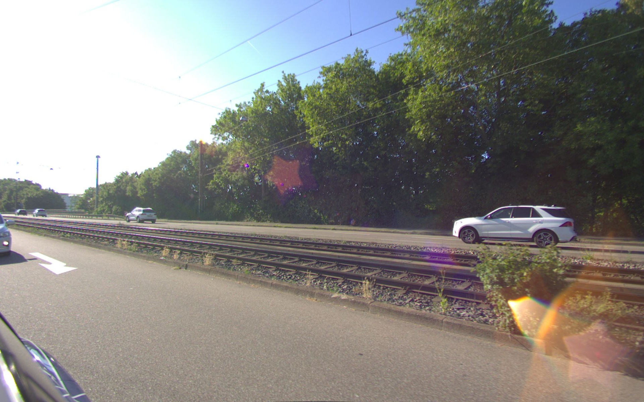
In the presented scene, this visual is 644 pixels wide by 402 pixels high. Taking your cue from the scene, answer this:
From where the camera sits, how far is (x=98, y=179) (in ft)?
229

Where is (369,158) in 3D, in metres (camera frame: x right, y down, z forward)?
(4.45, -3.37, 28.46)

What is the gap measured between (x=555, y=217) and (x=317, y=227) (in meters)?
18.4

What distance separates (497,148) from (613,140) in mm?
5526

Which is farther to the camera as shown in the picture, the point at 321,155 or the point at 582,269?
the point at 321,155

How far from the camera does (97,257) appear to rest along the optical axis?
10.1 m

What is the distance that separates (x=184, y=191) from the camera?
54666 millimetres

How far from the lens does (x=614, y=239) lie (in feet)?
40.2

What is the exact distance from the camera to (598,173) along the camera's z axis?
19.7 m

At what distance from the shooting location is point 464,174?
943 inches

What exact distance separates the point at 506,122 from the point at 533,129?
320 centimetres

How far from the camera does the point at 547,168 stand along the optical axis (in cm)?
2064

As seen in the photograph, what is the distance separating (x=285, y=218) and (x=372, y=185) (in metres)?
11.2

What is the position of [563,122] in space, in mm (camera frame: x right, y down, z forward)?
(14930, -4571, 20254)

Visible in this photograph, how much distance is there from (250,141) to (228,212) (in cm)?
1180

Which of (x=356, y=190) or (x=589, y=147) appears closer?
(x=589, y=147)

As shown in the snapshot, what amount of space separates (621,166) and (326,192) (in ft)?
72.1

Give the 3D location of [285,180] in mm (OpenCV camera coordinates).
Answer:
(-3470, -2142, 36908)

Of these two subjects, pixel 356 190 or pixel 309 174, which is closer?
pixel 356 190

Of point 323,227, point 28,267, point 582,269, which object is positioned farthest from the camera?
point 323,227

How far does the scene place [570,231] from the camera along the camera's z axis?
1281 cm

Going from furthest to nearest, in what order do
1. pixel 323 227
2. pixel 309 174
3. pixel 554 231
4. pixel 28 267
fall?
pixel 309 174 > pixel 323 227 > pixel 554 231 > pixel 28 267

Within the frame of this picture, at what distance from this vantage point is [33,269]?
823 centimetres
